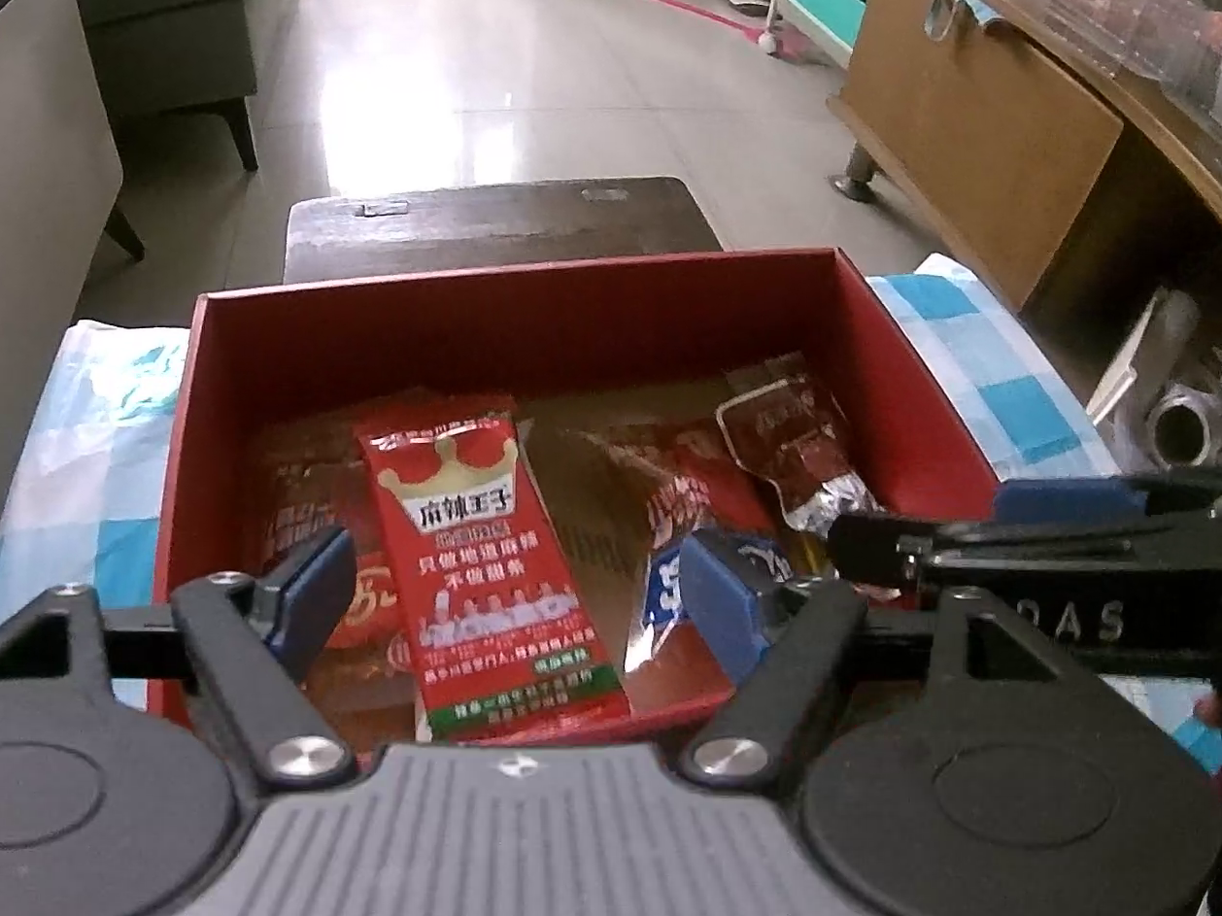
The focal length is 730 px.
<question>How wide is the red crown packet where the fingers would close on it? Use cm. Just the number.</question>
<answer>5.7</answer>
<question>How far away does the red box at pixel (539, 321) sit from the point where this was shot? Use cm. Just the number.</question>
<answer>29.9</answer>
